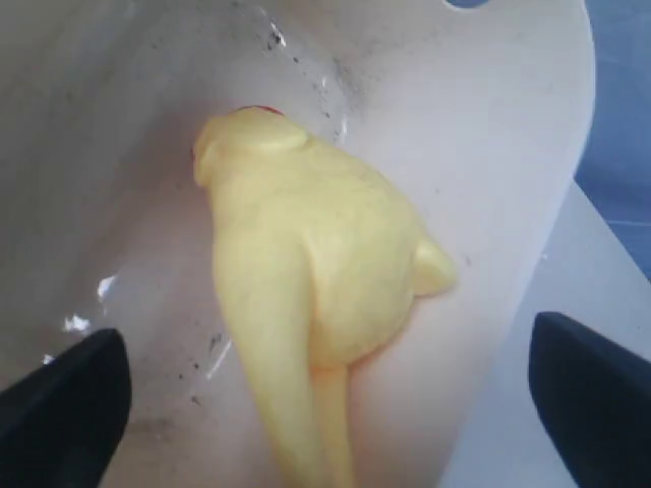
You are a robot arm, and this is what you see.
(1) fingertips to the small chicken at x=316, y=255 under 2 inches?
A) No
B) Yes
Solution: A
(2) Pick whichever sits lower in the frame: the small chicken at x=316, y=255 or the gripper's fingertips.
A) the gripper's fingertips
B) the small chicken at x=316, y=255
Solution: A
